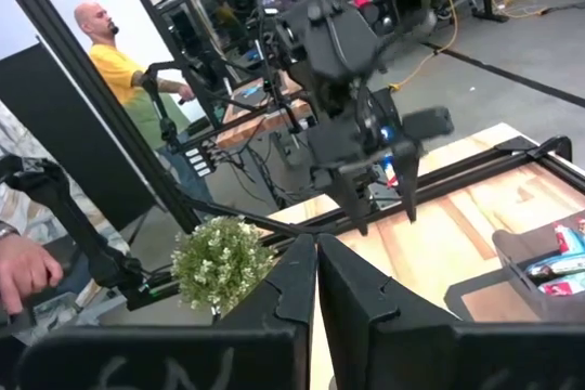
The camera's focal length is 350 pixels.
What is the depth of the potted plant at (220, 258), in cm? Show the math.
Real span ≈ 17.4 cm
Edges: (181, 294), (255, 228)
Apparent span = sqrt((255 - 181)^2 + (294 - 228)^2) = 99 px
Distance = focal length * real span / apparent span = 350 * 17.4 / 99 = 61.5 cm
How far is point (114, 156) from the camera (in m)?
3.19
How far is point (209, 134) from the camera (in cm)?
187.3
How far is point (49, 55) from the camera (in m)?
2.78
